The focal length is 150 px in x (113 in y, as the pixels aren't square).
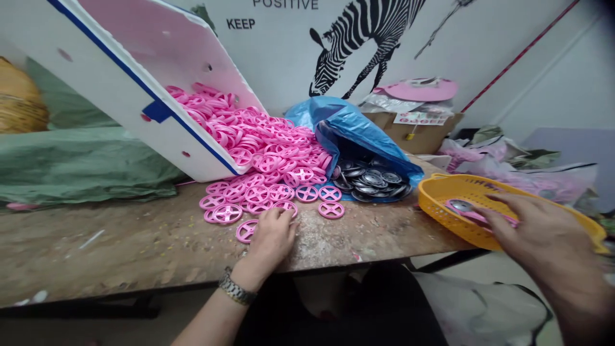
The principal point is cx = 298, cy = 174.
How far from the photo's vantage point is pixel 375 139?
46.9 centimetres

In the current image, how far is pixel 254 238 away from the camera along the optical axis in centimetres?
26.4

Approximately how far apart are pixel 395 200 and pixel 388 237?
0.484ft

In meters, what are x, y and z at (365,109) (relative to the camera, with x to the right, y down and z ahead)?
(0.486, -0.628, 1.109)

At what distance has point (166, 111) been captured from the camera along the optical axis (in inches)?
12.62

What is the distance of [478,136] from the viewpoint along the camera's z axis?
1.312 meters

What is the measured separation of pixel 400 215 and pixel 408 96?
964 mm

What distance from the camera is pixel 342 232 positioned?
0.341 m

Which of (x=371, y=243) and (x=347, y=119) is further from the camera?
(x=347, y=119)

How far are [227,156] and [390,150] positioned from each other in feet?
1.555

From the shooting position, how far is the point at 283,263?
280 mm

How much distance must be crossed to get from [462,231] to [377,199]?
17.4 centimetres

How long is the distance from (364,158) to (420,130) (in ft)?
2.211

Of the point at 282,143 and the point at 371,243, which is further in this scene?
the point at 282,143

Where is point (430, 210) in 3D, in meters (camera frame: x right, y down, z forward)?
(0.306, 0.108, 0.354)

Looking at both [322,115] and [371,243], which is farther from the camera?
[322,115]

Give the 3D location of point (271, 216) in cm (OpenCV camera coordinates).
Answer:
(-5.3, 10.5, 29.2)

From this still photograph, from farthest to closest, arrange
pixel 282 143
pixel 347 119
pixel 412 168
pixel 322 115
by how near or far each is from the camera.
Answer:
pixel 322 115
pixel 282 143
pixel 347 119
pixel 412 168

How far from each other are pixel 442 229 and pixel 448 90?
3.691 feet

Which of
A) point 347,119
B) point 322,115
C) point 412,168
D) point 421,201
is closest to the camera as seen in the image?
point 421,201

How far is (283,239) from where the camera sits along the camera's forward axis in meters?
0.257

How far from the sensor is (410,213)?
0.390 metres

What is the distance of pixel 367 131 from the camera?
46.5 cm
